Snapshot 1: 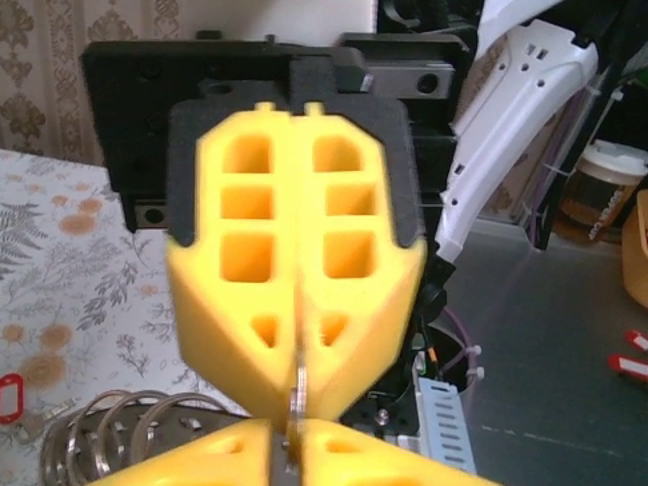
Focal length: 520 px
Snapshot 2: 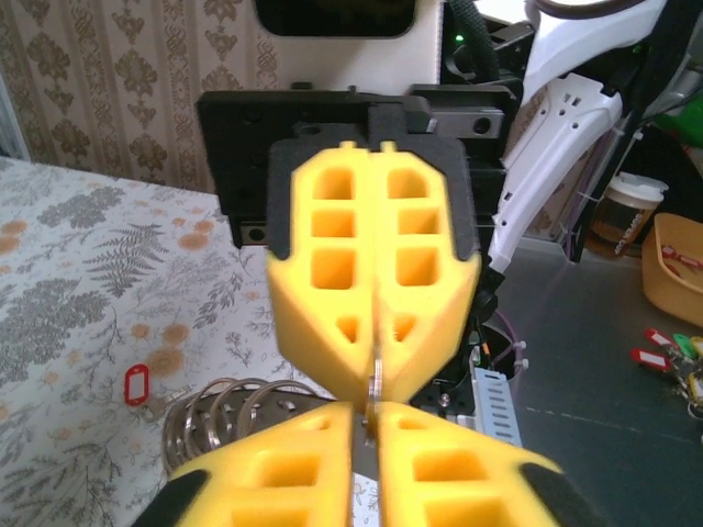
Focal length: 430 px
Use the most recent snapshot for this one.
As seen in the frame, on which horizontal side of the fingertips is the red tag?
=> left
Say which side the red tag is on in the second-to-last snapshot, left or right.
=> left
